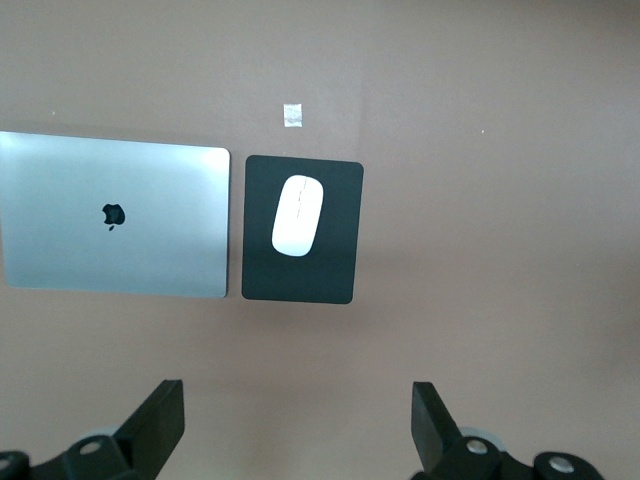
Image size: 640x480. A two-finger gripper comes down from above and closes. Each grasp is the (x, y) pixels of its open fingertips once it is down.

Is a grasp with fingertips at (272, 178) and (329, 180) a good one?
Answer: No

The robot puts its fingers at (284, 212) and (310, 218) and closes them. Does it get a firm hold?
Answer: No

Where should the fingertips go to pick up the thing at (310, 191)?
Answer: [[270, 209], [324, 221]]

